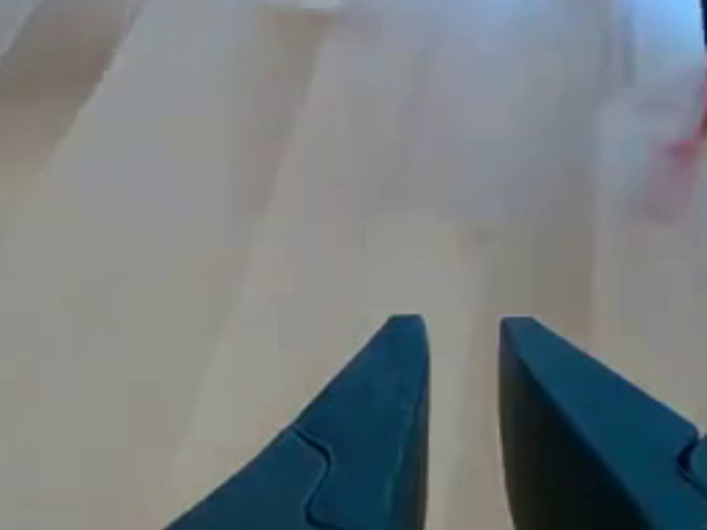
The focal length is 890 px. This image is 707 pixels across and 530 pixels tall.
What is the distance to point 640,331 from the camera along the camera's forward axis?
36.7cm

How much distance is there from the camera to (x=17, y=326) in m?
0.331

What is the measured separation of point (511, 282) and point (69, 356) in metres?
0.178

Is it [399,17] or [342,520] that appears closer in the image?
[342,520]

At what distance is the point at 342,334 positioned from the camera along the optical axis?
34.7cm

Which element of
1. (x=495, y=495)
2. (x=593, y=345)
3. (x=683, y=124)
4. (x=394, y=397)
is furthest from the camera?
(x=683, y=124)

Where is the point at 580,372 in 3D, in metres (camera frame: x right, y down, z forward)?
(0.022, 0.011, 0.089)

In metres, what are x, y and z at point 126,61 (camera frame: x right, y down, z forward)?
(-0.108, -0.097, 0.414)

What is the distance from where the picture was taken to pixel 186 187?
377 mm

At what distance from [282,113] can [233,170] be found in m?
0.042

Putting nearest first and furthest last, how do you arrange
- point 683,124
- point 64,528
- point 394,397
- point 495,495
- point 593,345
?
point 394,397 → point 64,528 → point 495,495 → point 593,345 → point 683,124

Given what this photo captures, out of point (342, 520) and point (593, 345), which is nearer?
point (342, 520)

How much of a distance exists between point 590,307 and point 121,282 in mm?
191

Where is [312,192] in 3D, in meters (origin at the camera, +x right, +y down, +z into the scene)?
(-0.018, -0.032, 0.385)

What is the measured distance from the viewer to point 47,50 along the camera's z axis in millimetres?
412

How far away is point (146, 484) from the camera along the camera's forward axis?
1.001 ft

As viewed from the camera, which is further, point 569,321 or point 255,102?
point 255,102

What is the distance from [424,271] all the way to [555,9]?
0.649 ft

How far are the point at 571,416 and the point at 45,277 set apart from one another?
0.300m

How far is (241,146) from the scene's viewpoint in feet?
1.293

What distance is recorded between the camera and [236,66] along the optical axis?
1.383ft

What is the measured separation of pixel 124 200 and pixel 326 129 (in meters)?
0.098

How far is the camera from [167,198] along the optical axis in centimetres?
37.3
